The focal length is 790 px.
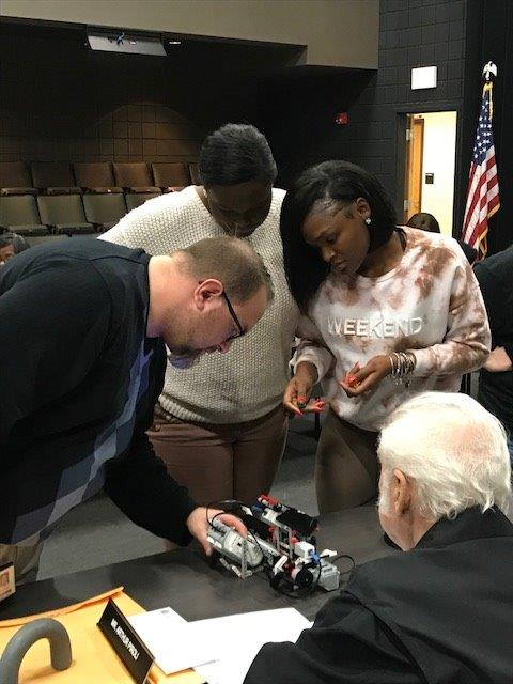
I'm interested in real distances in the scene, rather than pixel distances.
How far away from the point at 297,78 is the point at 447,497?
9.91 meters

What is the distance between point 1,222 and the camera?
8.48 metres

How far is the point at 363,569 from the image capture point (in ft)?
3.41

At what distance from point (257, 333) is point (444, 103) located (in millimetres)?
7107

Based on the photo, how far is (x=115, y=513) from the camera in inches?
143

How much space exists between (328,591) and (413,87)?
804 centimetres

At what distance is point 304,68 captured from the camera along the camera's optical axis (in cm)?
925

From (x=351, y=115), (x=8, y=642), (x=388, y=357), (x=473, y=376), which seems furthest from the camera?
(x=351, y=115)

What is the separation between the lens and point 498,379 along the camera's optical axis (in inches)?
97.3

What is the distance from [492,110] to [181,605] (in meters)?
7.54

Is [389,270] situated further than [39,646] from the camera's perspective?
Yes

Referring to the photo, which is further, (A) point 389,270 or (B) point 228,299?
(A) point 389,270

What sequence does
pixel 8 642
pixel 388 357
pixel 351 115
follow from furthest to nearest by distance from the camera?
pixel 351 115, pixel 388 357, pixel 8 642

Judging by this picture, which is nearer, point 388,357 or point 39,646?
point 39,646

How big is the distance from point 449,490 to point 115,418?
0.63m

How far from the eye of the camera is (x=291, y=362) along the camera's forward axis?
207cm

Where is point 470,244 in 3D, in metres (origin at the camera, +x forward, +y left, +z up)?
(7.94, -2.15, 0.98)

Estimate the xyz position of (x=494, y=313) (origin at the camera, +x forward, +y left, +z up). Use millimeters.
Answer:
(2398, -720, 86)

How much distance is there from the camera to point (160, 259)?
143 cm

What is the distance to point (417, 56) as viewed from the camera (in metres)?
8.58

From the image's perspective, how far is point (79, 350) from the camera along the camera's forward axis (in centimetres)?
123

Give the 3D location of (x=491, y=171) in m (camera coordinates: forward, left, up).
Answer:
(7.93, -2.35, 1.71)

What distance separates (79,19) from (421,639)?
7.30m
